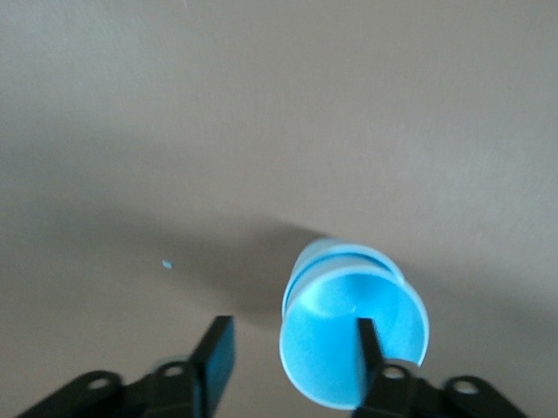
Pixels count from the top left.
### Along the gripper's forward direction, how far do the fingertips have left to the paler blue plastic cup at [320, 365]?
About 4.6 cm

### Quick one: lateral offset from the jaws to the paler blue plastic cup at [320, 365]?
Right by 1.1 cm

